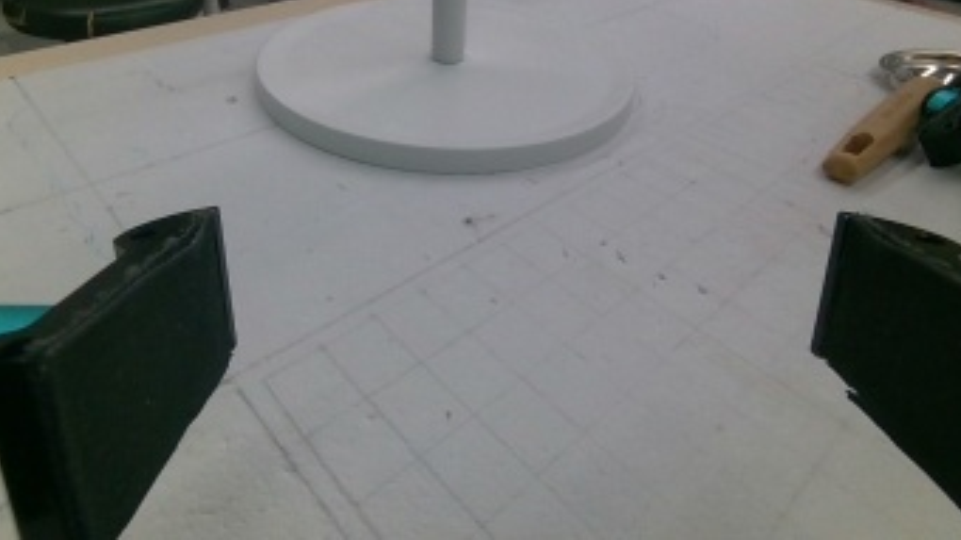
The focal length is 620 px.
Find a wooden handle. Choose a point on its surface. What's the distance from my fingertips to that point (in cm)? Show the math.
Where the fingertips would meet: at (513, 241), depth ≈ 11.4 cm
Wooden handle: at (877, 137), depth ≈ 29.5 cm
Forward = object depth - fingertip depth = 29.5 - 11.4 = 18.1 cm
Right of the fingertips ≈ 19.2 cm
Down from the fingertips ≈ -3.8 cm
Total distance = √(forward² + right² + down²) = √(18.1² + 19.2² + (-3.8)²) = 26.7 cm
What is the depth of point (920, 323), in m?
0.073
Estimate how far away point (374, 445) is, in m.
0.162
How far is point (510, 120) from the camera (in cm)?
29.5
